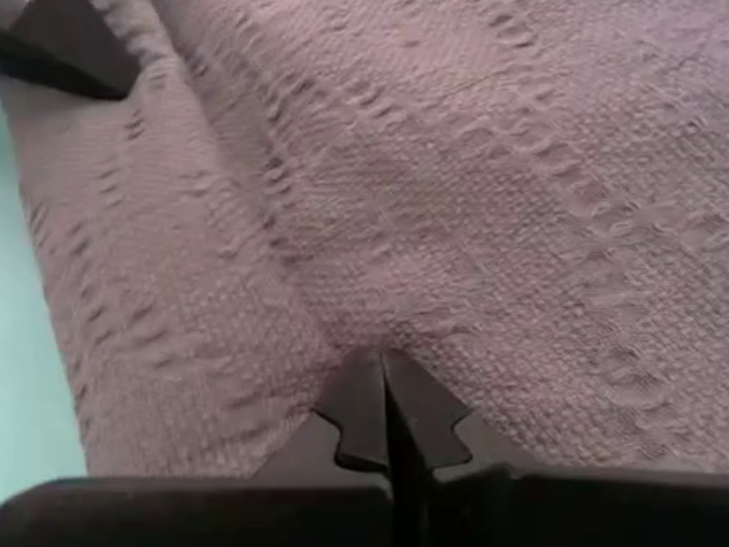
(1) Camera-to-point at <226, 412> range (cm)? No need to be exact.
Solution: about 11 centimeters
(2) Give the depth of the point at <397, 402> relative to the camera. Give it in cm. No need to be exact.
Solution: about 8 centimeters
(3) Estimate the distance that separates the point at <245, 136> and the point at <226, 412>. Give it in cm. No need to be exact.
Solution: about 7 centimeters
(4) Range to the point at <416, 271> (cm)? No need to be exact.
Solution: about 11 centimeters
